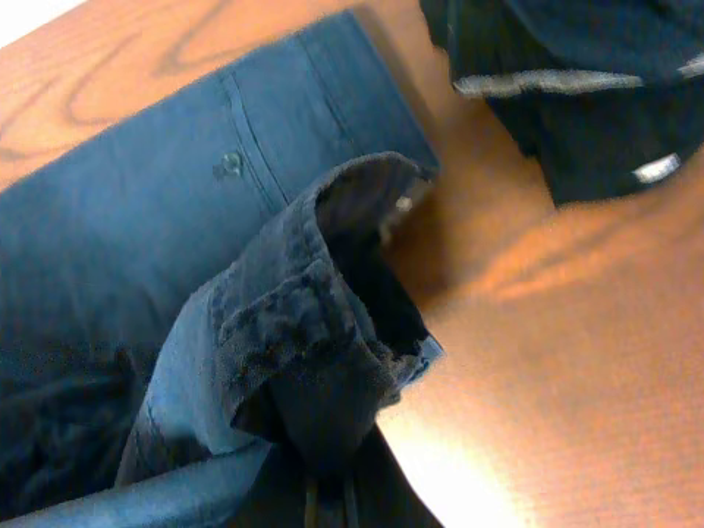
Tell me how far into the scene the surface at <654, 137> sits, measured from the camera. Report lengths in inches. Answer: ~9.6 inches.
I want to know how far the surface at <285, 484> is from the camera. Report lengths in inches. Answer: ~2.7 inches.
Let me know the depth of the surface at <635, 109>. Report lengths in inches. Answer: ~9.7 inches.
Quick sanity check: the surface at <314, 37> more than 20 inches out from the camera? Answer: No.
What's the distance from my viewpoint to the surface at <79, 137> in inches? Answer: ~15.3 inches.
